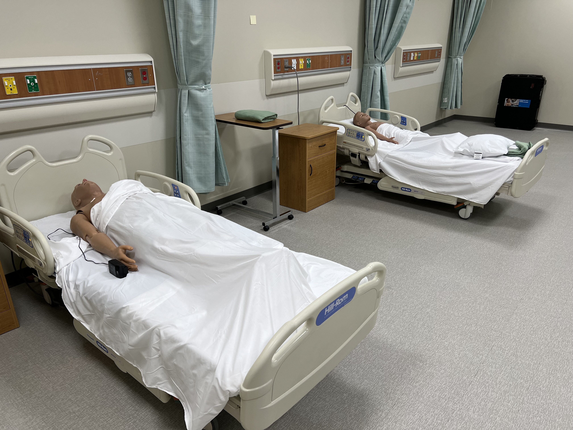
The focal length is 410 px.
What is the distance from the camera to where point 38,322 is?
2.41 m

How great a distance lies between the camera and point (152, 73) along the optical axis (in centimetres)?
301

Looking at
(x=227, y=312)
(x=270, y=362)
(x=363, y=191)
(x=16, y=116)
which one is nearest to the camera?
(x=270, y=362)

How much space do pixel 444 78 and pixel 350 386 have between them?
6592 millimetres

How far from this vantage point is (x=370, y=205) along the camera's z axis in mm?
4129

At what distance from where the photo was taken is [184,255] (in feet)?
6.23

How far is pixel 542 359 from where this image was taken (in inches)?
82.5

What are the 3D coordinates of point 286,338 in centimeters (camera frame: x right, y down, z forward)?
(0, 40, 132)

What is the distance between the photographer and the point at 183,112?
3.17 meters

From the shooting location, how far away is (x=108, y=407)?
1818 millimetres

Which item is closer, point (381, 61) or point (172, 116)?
point (172, 116)

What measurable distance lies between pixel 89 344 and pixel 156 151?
5.34 feet

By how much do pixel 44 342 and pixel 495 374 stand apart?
7.78 feet

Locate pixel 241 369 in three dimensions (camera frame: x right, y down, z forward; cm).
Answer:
(-16, 53, 140)

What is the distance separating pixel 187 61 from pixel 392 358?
2484 millimetres

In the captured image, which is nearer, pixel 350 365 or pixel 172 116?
pixel 350 365

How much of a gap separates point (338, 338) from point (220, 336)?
47 cm

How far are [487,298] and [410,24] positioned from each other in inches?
179

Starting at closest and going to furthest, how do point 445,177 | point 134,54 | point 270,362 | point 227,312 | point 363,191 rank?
point 270,362
point 227,312
point 134,54
point 445,177
point 363,191

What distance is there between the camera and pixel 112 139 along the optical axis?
9.80 feet

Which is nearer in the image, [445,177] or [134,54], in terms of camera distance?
[134,54]

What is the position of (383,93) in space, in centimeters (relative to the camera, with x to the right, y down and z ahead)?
(123, -154, 517)

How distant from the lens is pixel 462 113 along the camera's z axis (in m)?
7.91
